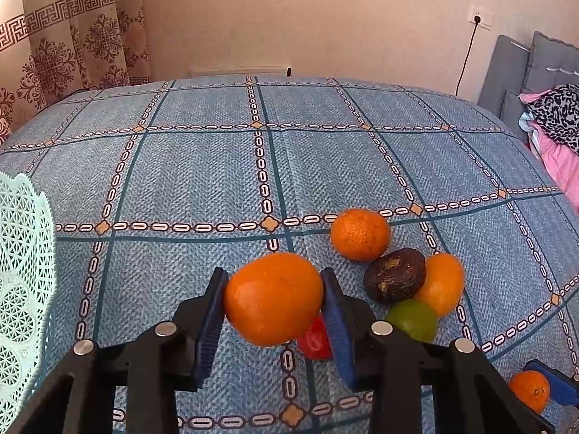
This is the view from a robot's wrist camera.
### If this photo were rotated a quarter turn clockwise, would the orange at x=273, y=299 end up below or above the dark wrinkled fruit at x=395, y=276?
above

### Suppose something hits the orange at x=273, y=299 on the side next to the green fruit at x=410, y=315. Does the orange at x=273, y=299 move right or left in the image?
left

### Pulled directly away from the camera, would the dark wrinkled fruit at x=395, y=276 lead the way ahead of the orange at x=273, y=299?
yes

